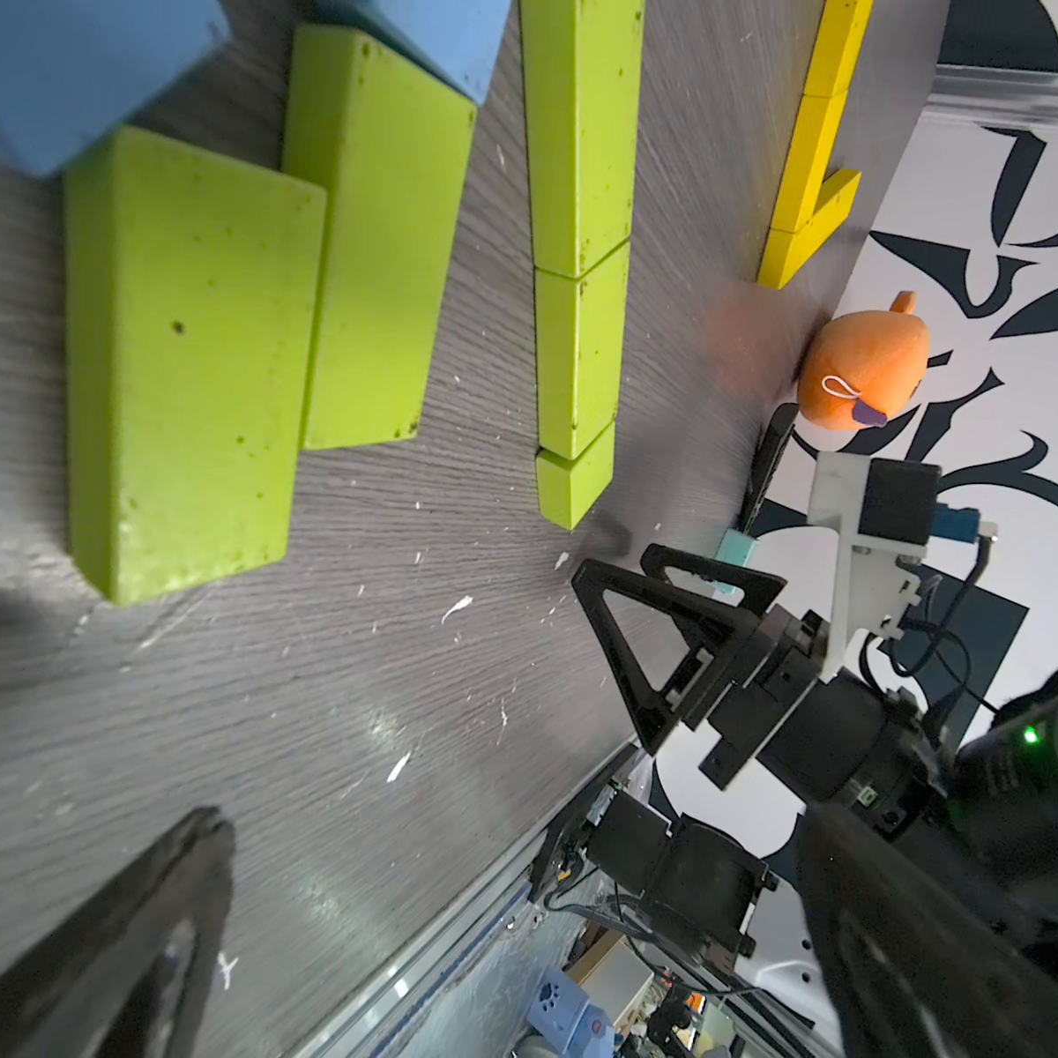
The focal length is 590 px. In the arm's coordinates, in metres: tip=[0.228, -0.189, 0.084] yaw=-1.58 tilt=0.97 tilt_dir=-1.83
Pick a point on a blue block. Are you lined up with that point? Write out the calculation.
Blue block: pixel (39, 75)
Spot straight below the gripper: (239, 637)
Error right in the image ≈ -0.003 m
Error up in the image ≈ 0.094 m
Image right, in the arm's axes = (cos(yaw), sin(yaw)) = (cos(-1.58), sin(-1.58)) = (-0.009, -1.000)
Image up, in the arm's axes = (-sin(yaw), cos(yaw)) = (1.000, -0.009)
Move = error right * image right + error up * image up = -0.003 * (-0.009, -1.000) + 0.094 * (1.000, -0.009) = (0.094, 0.002) m
Target = tip + move = (0.228, -0.189) + (0.094, 0.002) = (0.322, -0.187) m
Length of the move = sqrt(0.094^2 + 0.002^2) = 0.094 m
Lined up (within 0.02 m)? 0.094 >= 0.02, so no
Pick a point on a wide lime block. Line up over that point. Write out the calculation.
Wide lime block: pixel (191, 229)
Spot straight below the gripper: (239, 637)
Error right in the image ≈ 0.008 m, ignoring height (the point only appears left of the landing spot because of the viewpoint)
Error up in the image ≈ 0.077 m
Image right, in the arm's axes = (cos(yaw), sin(yaw)) = (cos(-1.58), sin(-1.58)) = (-0.009, -1.000)
Image up, in the arm's axes = (-sin(yaw), cos(yaw)) = (1.000, -0.009)
Move = error right * image right + error up * image up = 0.008 * (-0.009, -1.000) + 0.077 * (1.000, -0.009) = (0.077, -0.009) m
Target = tip + move = (0.228, -0.189) + (0.077, -0.009) = (0.305, -0.198) m
Length of the move = sqrt(0.077^2 + (-0.009)^2) = 0.078 m
Lined up already (within 0.02 m)? 0.078 >= 0.02, so no
